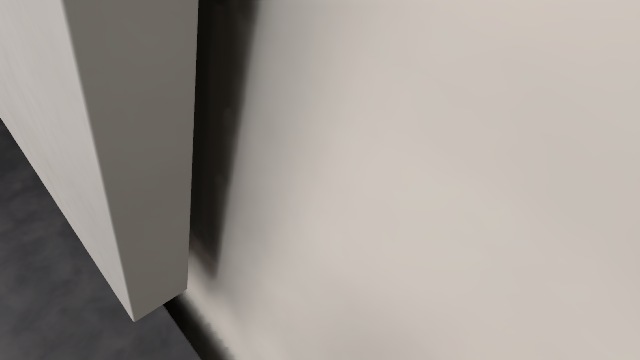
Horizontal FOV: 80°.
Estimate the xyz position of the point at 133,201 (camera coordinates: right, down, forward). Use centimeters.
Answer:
(-14.4, 1.7, 29.8)

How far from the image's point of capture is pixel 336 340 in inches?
14.74

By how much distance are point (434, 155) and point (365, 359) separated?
0.23 metres

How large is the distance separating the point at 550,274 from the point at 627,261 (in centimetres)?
3.4

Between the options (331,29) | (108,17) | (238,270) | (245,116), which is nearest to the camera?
(108,17)

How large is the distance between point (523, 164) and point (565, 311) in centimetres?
8.0

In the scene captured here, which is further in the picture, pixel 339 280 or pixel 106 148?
pixel 339 280

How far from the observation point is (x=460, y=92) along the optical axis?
0.18 meters

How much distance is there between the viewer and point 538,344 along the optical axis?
212 mm

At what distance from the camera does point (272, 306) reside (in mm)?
451

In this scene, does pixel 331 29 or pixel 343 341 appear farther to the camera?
pixel 343 341

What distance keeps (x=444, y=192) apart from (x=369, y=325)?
0.526 feet

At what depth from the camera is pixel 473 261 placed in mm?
220

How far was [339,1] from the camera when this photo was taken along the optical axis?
21.2 cm

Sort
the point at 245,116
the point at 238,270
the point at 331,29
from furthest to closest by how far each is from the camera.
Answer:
the point at 238,270 → the point at 245,116 → the point at 331,29

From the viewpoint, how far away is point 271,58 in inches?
10.71

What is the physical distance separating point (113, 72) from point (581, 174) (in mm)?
235

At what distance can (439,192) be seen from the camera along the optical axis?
0.712 feet

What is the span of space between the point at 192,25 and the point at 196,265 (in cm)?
44.8

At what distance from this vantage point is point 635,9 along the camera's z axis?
13.0 cm

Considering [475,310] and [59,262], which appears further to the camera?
[59,262]

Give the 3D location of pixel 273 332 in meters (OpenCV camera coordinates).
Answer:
(-0.058, 0.191, 0.483)

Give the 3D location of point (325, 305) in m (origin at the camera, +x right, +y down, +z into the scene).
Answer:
(0.005, 0.118, 0.362)
